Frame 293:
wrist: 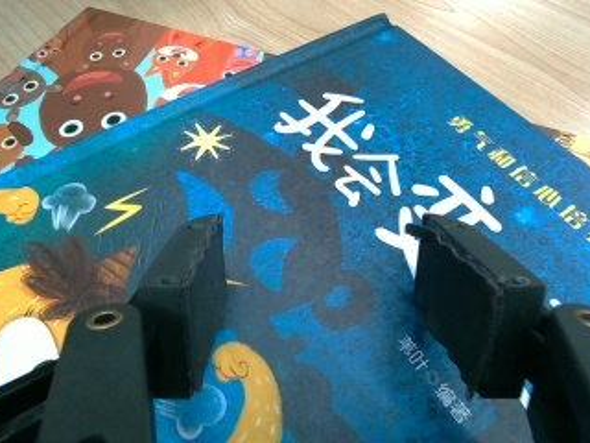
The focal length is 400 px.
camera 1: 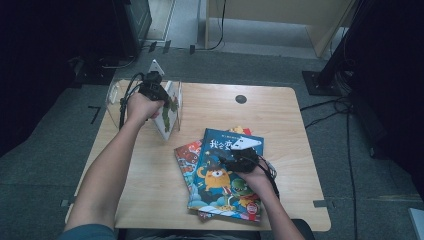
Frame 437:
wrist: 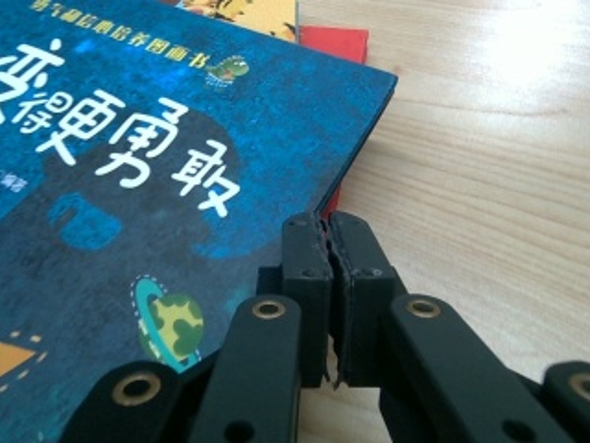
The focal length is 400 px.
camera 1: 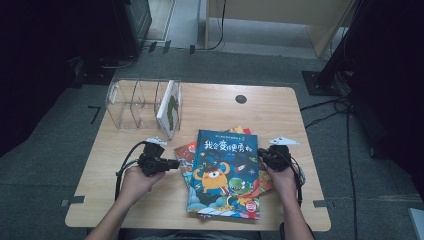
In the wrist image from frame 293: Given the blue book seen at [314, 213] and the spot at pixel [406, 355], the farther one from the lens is the blue book seen at [314, 213].
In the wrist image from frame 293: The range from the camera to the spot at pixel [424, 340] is 0.10 meters.
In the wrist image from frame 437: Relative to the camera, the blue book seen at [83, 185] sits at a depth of 0.10 meters.
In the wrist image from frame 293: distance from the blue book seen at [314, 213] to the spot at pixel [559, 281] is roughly 0.07 meters
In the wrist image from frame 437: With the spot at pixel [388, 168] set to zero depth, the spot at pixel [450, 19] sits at 0.04 meters.
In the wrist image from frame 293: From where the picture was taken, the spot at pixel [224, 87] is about 0.15 meters away.
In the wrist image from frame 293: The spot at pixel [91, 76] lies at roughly 0.17 meters from the camera.
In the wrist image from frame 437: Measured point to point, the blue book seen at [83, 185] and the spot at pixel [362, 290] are 0.08 meters apart.
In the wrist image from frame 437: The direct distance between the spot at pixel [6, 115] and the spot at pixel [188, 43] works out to 0.06 meters.
